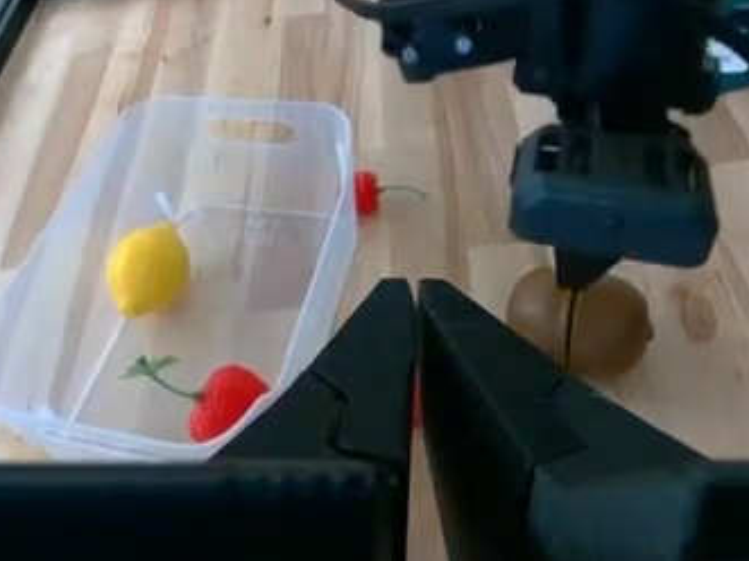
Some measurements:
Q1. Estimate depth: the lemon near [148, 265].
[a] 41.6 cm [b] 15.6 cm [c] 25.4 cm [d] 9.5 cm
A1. [a]

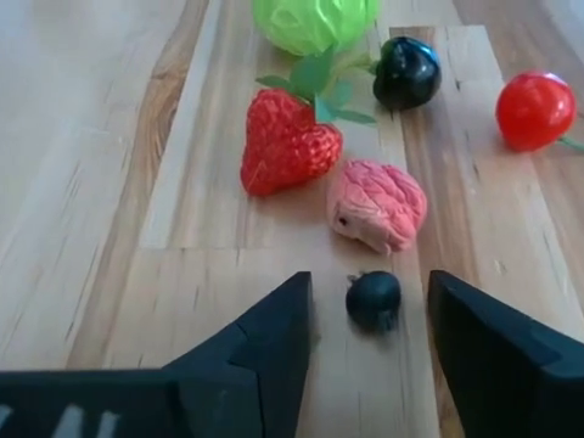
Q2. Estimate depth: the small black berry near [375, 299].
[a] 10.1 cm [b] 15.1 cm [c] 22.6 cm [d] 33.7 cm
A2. [a]

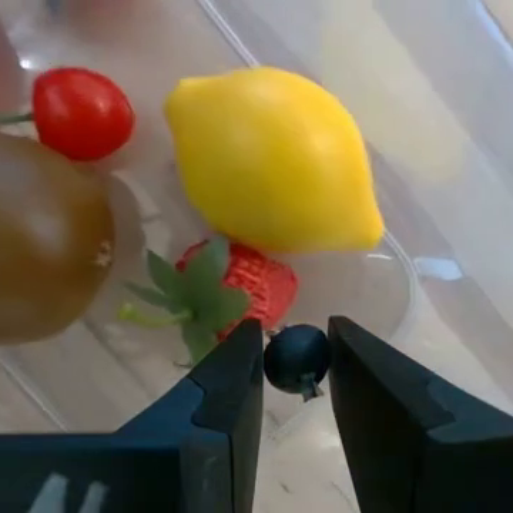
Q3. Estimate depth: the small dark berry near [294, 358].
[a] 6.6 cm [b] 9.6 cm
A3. [b]

